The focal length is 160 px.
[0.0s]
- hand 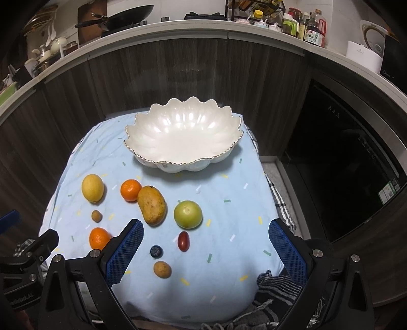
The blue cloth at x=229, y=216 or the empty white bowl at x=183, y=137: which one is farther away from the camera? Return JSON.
{"value": "empty white bowl"}
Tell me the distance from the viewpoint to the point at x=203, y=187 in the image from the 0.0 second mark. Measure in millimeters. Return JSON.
{"value_mm": 313}
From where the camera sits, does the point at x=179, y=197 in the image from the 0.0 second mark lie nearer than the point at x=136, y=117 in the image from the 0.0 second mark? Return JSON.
{"value": true}
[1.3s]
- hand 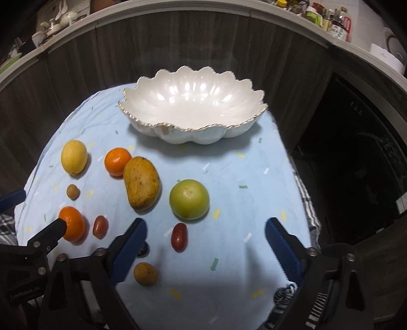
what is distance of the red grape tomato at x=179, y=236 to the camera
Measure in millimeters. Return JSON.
{"value_mm": 161}
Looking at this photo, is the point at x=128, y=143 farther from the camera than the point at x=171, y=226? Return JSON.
{"value": true}
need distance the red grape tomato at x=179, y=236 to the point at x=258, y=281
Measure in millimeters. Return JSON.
{"value_mm": 106}
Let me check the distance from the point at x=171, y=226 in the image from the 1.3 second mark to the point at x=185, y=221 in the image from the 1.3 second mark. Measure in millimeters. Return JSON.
{"value_mm": 19}
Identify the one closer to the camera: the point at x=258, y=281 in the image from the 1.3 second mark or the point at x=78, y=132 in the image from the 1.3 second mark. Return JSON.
{"value": "point at x=258, y=281 in the image from the 1.3 second mark"}
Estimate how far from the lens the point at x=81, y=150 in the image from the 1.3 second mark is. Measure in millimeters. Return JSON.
{"value_mm": 197}
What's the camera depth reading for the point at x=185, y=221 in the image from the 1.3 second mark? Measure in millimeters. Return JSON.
{"value_mm": 185}
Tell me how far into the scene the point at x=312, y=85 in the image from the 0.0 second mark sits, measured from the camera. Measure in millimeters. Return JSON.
{"value_mm": 498}
